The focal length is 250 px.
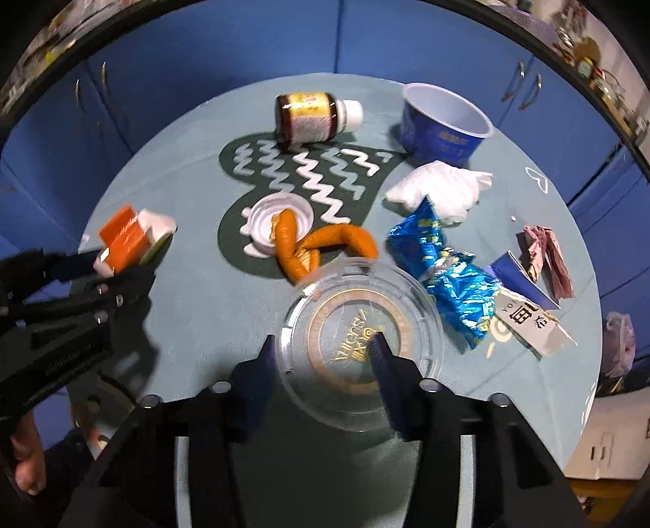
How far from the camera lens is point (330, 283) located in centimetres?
13.9

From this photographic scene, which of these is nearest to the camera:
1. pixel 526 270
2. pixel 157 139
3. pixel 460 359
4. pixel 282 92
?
pixel 460 359

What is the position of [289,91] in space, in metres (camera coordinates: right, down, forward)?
(-0.042, -0.225, 0.241)

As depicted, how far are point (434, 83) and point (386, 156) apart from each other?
27.8cm

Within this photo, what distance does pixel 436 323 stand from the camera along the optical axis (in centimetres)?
13.1

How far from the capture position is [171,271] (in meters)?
0.143

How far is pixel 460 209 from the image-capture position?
152 millimetres

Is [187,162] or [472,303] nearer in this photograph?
[472,303]

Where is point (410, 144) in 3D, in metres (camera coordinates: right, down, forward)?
(0.074, -0.113, 0.184)

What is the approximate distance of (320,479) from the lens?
0.328ft

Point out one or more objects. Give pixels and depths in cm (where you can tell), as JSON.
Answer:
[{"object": "clear plastic lid", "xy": [358, 345]}, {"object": "blue-white carton", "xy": [528, 312], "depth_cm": 12.1}, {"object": "blue bowl", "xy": [442, 123], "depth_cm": 14.2}, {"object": "brown jar", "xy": [313, 115], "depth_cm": 16.0}, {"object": "blue wrapper", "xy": [447, 276], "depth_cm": 12.2}, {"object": "small white cup", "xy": [261, 223], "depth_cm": 15.1}]

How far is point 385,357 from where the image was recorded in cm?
9.8

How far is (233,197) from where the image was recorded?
168 millimetres

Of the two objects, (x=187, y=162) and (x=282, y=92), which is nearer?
(x=187, y=162)

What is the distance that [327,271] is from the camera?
14.0cm

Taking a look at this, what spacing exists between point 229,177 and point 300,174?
56 mm

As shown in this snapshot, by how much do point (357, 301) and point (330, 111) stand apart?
0.468 feet

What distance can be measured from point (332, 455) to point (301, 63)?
1.400ft
